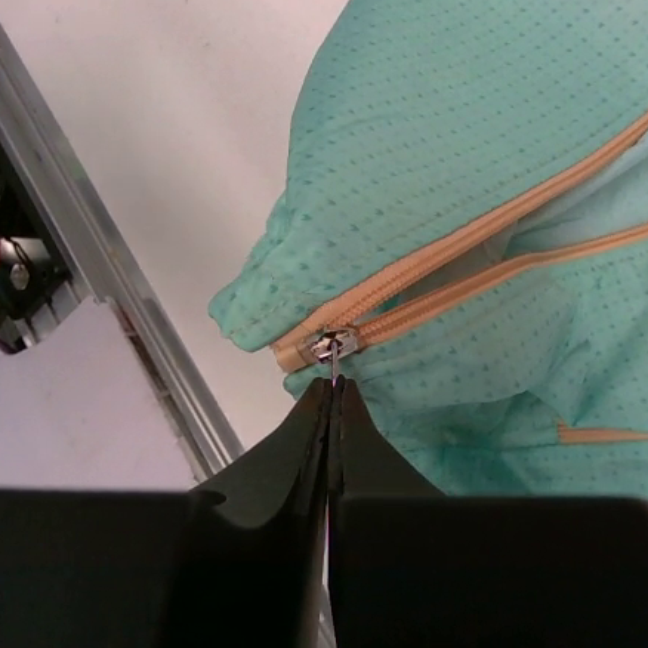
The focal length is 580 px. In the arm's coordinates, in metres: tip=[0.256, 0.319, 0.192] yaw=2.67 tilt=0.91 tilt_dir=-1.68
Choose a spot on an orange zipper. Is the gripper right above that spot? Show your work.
Orange zipper: pixel (341, 311)
Going straight down, the gripper lands at: (372, 379)
Gap right in the picture ≈ 0.001 m
Gap up in the picture ≈ 0.021 m
Picture right, in the arm's axes = (cos(yaw), sin(yaw)) = (cos(2.67), sin(2.67)) = (-0.891, 0.454)
Picture up, in the arm's axes = (-sin(yaw), cos(yaw)) = (-0.454, -0.891)
Move = gap right × picture right + gap up × picture up = 0.001 × (-0.891, 0.454) + 0.021 × (-0.454, -0.891) = (-0.010, -0.018) m
New position = tip + move = (0.256, 0.319) + (-0.010, -0.018) = (0.246, 0.301) m
Distance to move = √((-0.010)² + (-0.018)²) = 0.021 m
Lined up (within 0.02 m)? 0.021 ≥ 0.02, so no
